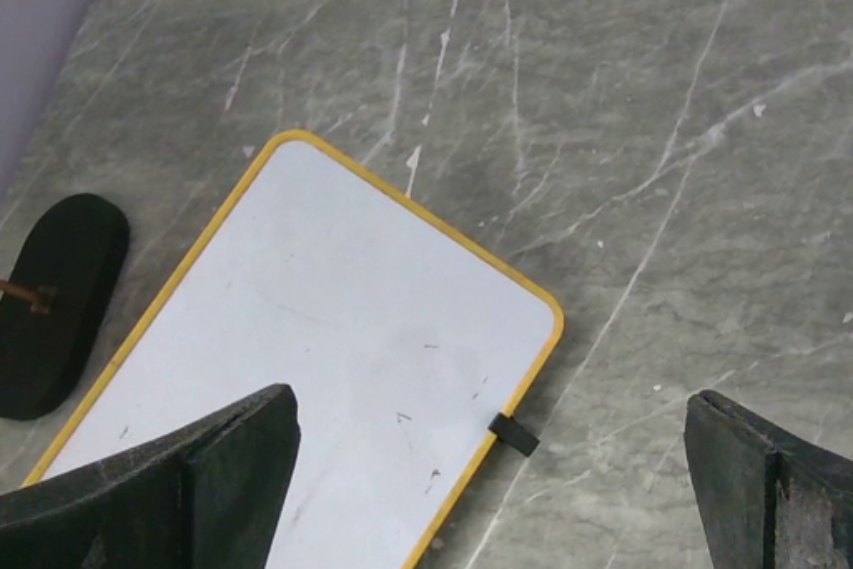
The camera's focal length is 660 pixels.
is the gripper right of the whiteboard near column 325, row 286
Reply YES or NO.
YES
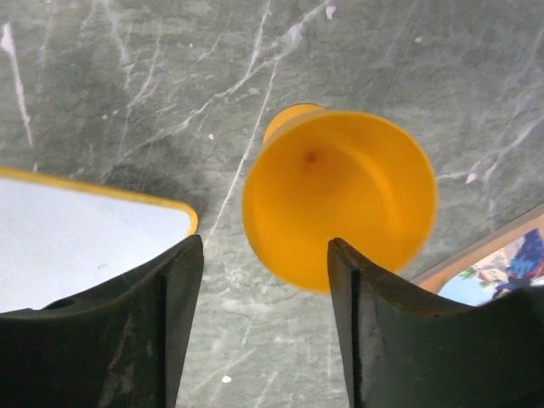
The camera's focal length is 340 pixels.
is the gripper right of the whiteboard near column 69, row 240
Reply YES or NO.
YES
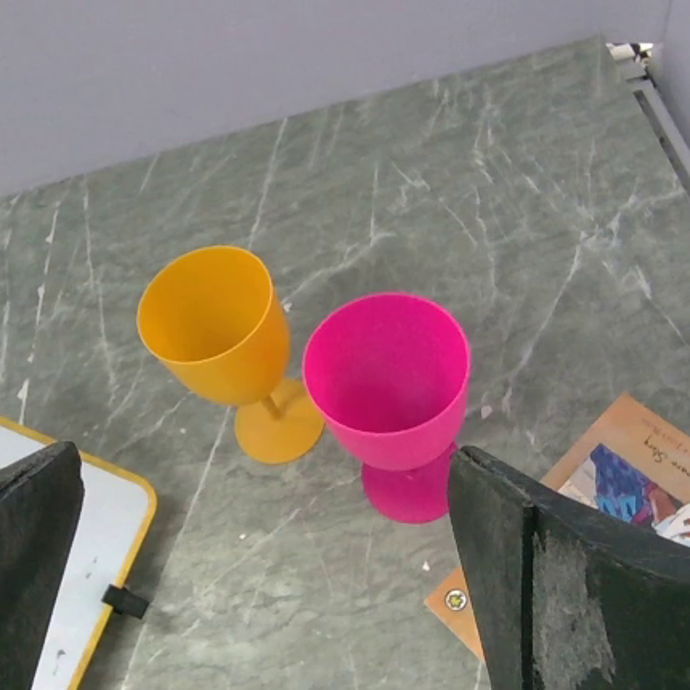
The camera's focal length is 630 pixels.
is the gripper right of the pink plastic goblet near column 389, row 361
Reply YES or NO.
NO
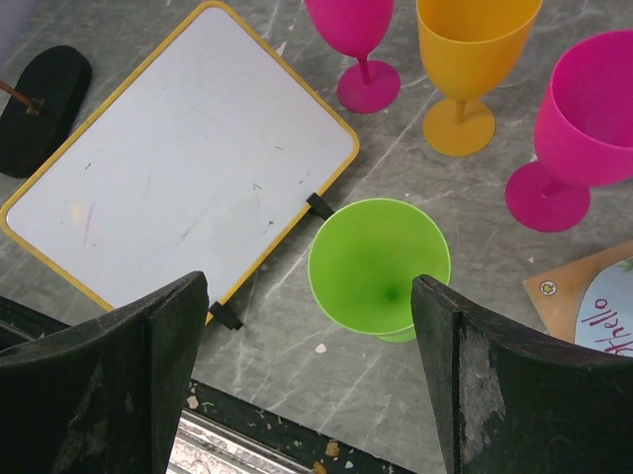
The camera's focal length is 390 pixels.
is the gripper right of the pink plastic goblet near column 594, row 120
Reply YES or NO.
NO
